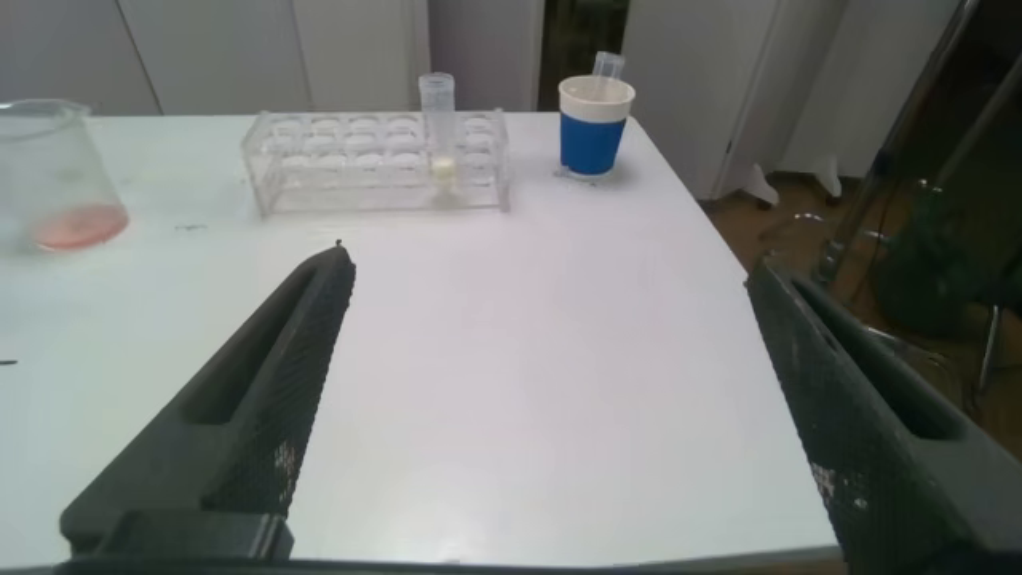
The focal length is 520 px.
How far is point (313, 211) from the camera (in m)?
0.496
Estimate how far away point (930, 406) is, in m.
0.079
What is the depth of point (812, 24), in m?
1.520
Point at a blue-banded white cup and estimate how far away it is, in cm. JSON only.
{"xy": [598, 96], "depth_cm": 54.2}
